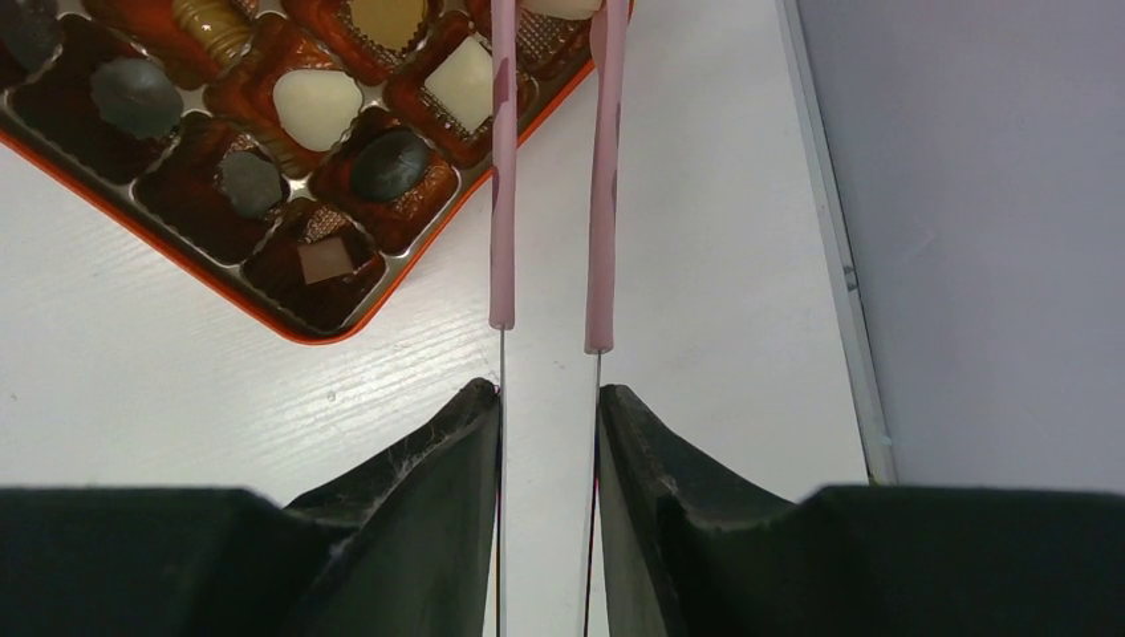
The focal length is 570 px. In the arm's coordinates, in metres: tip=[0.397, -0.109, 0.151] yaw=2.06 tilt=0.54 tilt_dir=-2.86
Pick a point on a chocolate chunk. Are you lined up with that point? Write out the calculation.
Chocolate chunk: pixel (392, 162)
Spot straight below the gripper: (517, 256)
Error right in the image ~ -0.051 m
Error up in the image ~ 0.046 m
Image right, in the arm's axes = (cos(yaw), sin(yaw)) = (cos(2.06), sin(2.06)) = (-0.470, 0.883)
Image up, in the arm's axes = (-sin(yaw), cos(yaw)) = (-0.883, -0.470)
Move = error right * image right + error up * image up = -0.051 * (-0.470, 0.883) + 0.046 * (-0.883, -0.470) = (-0.017, -0.067) m
Goal = tip + move = (0.397, -0.109) + (-0.017, -0.067) = (0.380, -0.176) m
Length of the move = sqrt((-0.017)**2 + (-0.067)**2) = 0.069 m
Lined up (within 0.02 m)? 0.069 >= 0.02, so no
